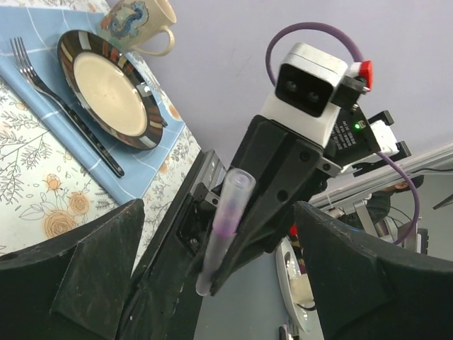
### quick one: does the purple pen at pixel column 238, row 187 move right or left to get to the dark-rimmed plate at pixel column 76, row 42?
A. left B. right
A.

### To move the purple pen at pixel column 238, row 187 onto the spot where the fork at pixel column 27, row 71 is, which way and how far in camera left/right, up/down and forward/back?
A. right: 25.3cm / down: 13.5cm / forward: 22.3cm B. left: 25.3cm / down: 13.5cm / forward: 22.3cm C. right: 25.3cm / up: 13.5cm / forward: 22.3cm D. left: 25.3cm / up: 13.5cm / forward: 22.3cm
D.

### Judging by the image, which way, down or up, should the purple pen at pixel column 238, row 187 go to reach the dark-rimmed plate at pixel column 76, row 42?
A. up B. down
A.

### Given that the purple pen at pixel column 238, row 187 won't move, must the blue napkin at pixel column 39, row 26 go left or right to reach it?
A. left B. right
B.

### The dark-rimmed plate at pixel column 76, row 42 stays put; to reach it, must the purple pen at pixel column 238, row 187 move farther from the camera or closer to it?
A. farther B. closer
A.

### Using the purple pen at pixel column 238, row 187 as the anchor, which vertical direction in the image is the blue napkin at pixel column 39, row 26? Choose up or down.
A. up B. down
A.

### Using the blue napkin at pixel column 39, row 26 as the baseline, is the purple pen at pixel column 238, row 187 closer to the camera or farther from it?
A. closer B. farther
A.

